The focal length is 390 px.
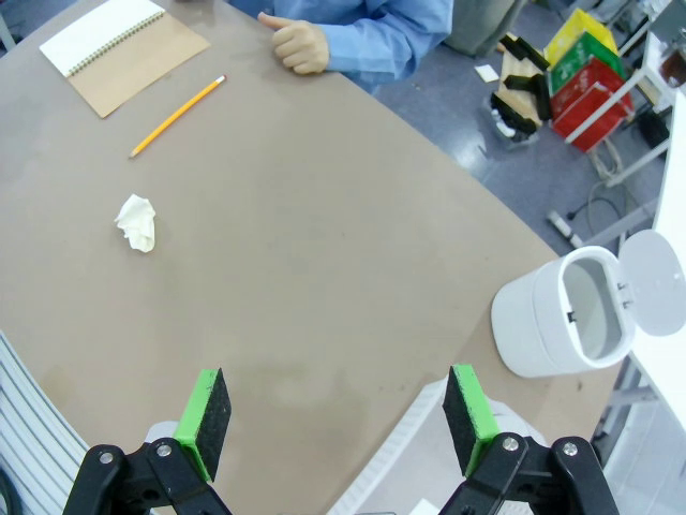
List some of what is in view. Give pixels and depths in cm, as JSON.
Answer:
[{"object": "white bin", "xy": [568, 311], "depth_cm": 35.4}]

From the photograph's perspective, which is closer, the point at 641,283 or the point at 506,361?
the point at 641,283

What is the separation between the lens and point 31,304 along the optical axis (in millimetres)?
365

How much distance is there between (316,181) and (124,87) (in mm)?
332

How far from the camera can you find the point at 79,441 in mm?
336

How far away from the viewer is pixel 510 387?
454 millimetres

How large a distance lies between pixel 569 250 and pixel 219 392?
1921 mm

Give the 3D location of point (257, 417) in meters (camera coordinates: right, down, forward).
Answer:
(-0.091, 0.159, 0.389)

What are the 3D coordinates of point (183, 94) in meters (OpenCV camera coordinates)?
(-0.228, -0.248, 0.487)

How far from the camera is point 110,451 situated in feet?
0.273

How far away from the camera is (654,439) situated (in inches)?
45.96

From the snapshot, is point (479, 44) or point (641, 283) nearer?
point (641, 283)

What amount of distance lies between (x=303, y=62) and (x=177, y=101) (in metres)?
0.189

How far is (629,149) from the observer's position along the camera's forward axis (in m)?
2.047

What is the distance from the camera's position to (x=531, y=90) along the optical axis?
1888 millimetres

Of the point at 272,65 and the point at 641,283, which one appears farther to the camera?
the point at 272,65

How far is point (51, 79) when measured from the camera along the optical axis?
17.88 inches

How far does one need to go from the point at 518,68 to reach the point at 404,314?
217.7 cm
